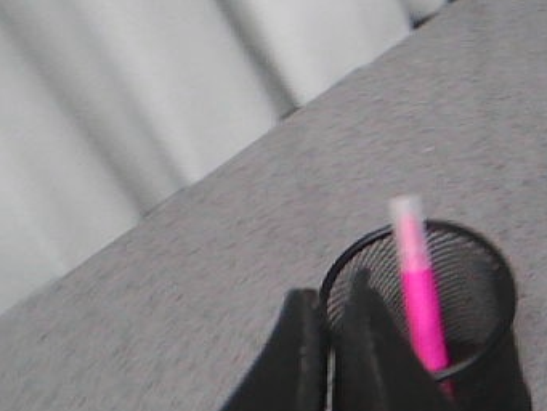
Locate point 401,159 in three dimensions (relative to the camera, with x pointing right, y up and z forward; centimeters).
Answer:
(9.2, 3.2, 56.0)

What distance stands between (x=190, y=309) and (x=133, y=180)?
0.419 ft

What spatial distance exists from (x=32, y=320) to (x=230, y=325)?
0.15 meters

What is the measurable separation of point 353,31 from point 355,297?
54.3 centimetres

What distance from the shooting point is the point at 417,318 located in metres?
0.37

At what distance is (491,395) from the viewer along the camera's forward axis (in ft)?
1.16

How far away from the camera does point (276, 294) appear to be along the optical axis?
509 mm

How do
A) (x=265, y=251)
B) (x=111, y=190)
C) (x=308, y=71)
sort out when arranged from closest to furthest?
(x=265, y=251) < (x=111, y=190) < (x=308, y=71)

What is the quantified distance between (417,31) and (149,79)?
25.1 centimetres

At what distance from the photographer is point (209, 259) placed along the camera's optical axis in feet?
1.80

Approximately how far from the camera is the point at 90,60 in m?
0.54

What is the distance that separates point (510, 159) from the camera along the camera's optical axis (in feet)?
1.73

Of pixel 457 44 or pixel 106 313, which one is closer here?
pixel 106 313

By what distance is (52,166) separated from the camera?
53.1cm

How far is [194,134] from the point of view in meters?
0.59

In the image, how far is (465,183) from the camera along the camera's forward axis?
52.4 centimetres

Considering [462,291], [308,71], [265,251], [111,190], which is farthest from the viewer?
[308,71]

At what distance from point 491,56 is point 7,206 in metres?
0.37

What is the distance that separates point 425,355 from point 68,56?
0.32 meters

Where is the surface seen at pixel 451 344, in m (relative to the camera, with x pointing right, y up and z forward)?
(0.088, -0.068, 0.396)

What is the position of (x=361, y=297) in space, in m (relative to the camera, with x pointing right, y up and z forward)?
(0.012, -0.013, 0.110)

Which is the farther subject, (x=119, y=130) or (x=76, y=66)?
(x=119, y=130)

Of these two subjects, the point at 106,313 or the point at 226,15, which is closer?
the point at 106,313
